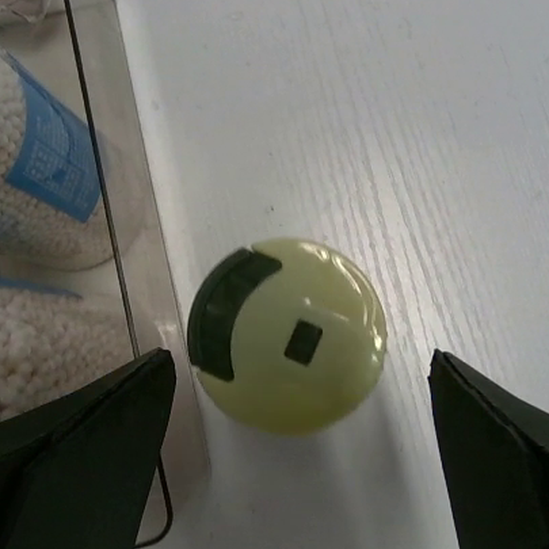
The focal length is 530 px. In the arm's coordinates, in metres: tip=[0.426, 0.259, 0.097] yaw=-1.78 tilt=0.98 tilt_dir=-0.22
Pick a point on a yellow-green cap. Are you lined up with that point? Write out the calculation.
Yellow-green cap: pixel (288, 320)
Where the gripper would land if lowered straight down: (300, 364)
Offset right in the picture ≈ -0.002 m
Offset up in the picture ≈ 0.011 m
Picture right, in the arm's axes = (cos(yaw), sin(yaw)) = (cos(-1.78), sin(-1.78)) = (-0.208, -0.978)
Picture up, in the arm's axes = (-sin(yaw), cos(yaw)) = (0.978, -0.208)
Move = offset right · picture right + offset up · picture up = -0.002 · (-0.208, -0.978) + 0.011 · (0.978, -0.208) = (0.011, 0.000) m
Target = tip + move = (0.426, 0.259) + (0.011, 0.000) = (0.437, 0.259) m
Distance to move = √(0.011² + 0.000²) = 0.011 m
Lined up (within 0.02 m)? 0.011 < 0.02, so yes
